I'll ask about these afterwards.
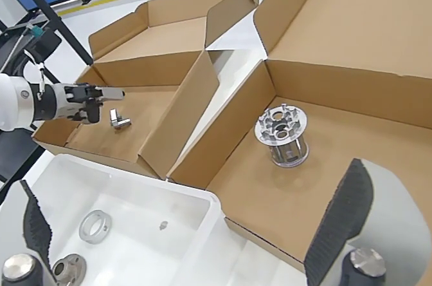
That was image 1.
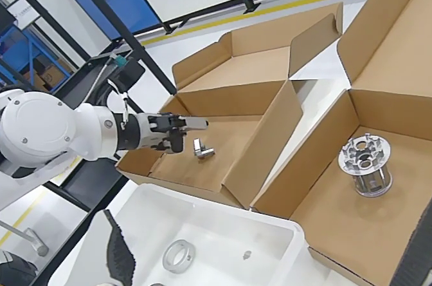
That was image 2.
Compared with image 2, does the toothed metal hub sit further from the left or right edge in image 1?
right
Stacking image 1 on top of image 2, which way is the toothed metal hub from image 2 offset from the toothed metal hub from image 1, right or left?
right
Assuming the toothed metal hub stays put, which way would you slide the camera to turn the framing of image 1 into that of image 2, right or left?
left
